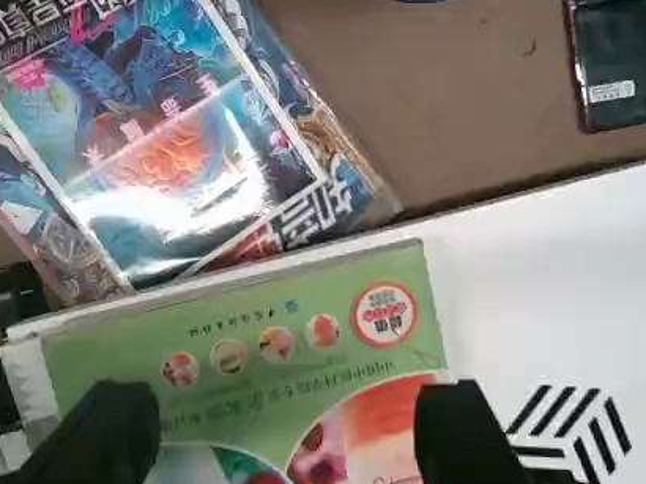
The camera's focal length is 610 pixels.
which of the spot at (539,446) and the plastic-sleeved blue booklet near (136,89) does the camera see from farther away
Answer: plastic-sleeved blue booklet near (136,89)
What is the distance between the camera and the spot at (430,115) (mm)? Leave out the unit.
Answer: 397
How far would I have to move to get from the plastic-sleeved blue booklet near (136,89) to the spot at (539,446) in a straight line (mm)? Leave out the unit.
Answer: 300
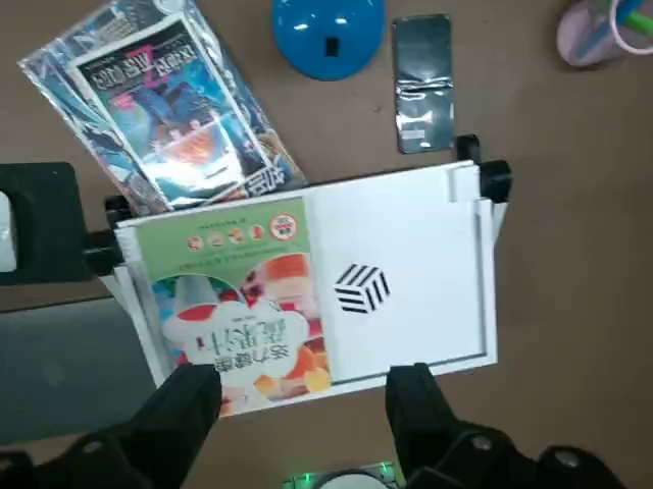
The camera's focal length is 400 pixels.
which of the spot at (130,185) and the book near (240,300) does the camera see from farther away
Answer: spot at (130,185)
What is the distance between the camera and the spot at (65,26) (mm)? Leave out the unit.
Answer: 463
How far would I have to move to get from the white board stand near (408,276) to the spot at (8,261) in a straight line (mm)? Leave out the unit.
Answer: 521
